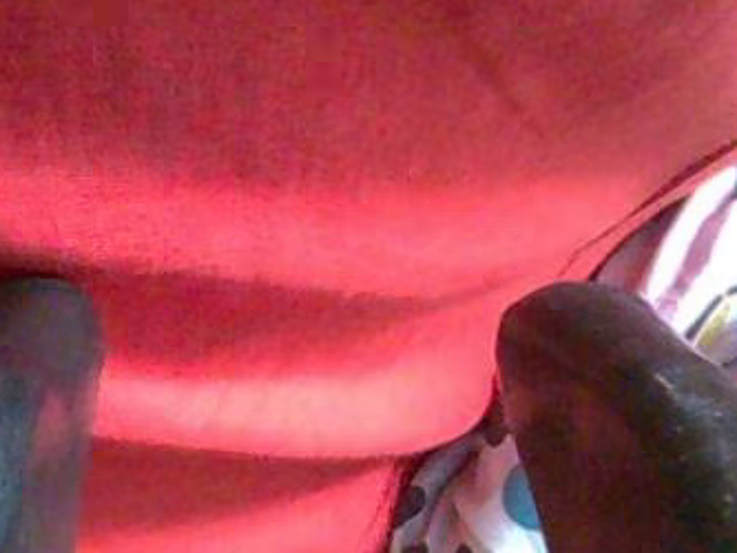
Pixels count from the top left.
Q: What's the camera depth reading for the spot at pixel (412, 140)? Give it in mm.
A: 113 mm
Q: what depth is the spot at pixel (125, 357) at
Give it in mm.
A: 116 mm
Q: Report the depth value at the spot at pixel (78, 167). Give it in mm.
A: 92 mm
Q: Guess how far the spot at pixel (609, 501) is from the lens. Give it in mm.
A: 82 mm
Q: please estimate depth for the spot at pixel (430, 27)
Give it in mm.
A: 101 mm
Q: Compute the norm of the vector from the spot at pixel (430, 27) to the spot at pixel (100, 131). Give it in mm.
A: 38 mm
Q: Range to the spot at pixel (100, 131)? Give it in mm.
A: 91 mm
